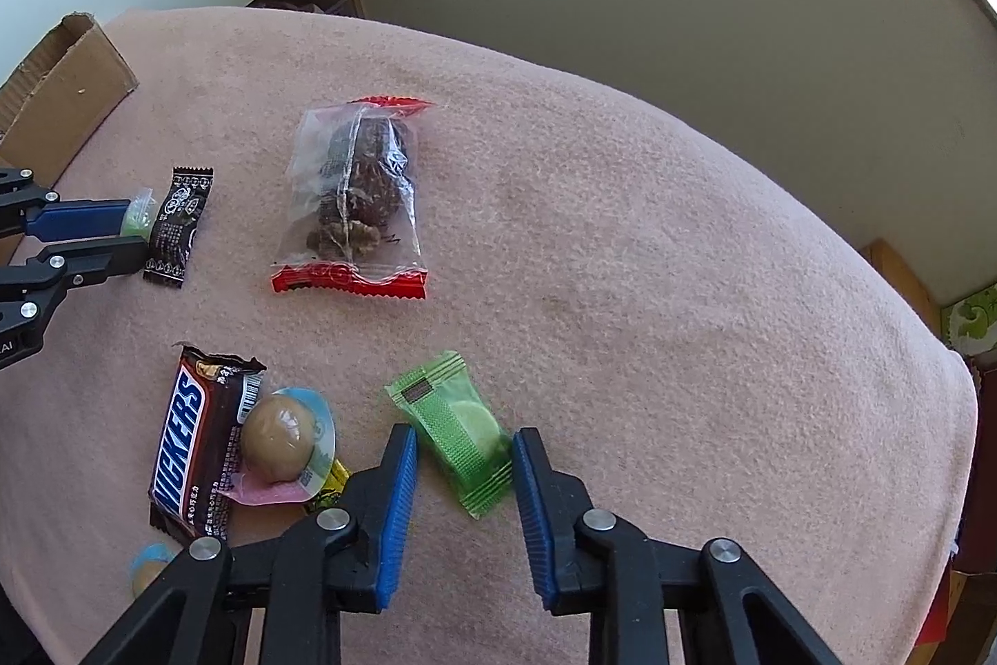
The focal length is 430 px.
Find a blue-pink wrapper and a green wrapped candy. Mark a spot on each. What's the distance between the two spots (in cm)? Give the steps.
Blue-pink wrapper: pixel (281, 438), depth ≈ 11.5 cm
Green wrapped candy: pixel (457, 423), depth ≈ 11.9 cm
Gap across the image ≈ 5.2 cm
Depth gap = 11.9 - 11.5 = 0.4 cm
Distance = √(gap across the image² + depth gap²) = √(5.2² + 0.4²) = 5.2 cm
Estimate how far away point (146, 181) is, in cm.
16.3
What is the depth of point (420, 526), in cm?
11.9
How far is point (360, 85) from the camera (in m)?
0.17
